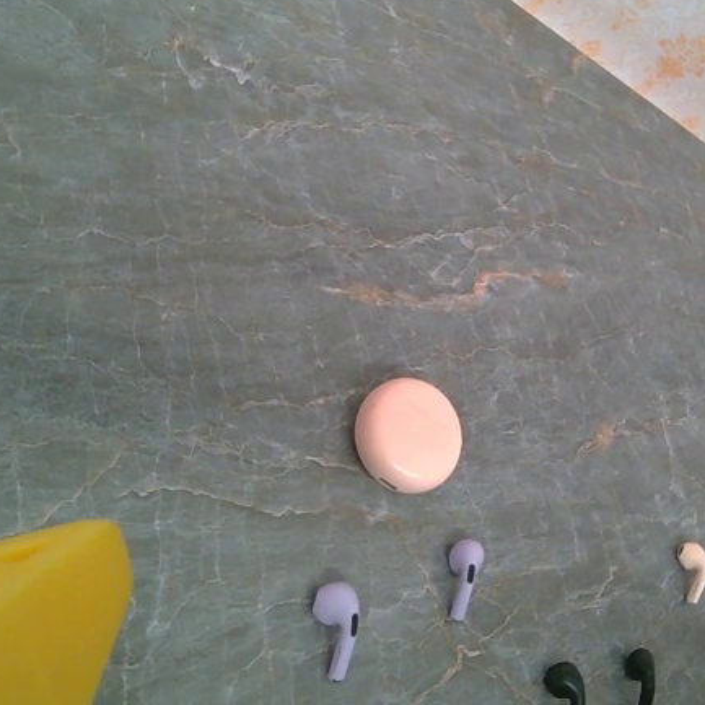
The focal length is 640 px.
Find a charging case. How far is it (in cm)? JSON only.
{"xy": [407, 424], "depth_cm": 26.9}
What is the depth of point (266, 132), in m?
0.309
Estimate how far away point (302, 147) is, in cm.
31.9
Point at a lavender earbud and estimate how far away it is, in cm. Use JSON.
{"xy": [336, 608], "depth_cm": 23.1}
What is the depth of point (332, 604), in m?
0.231
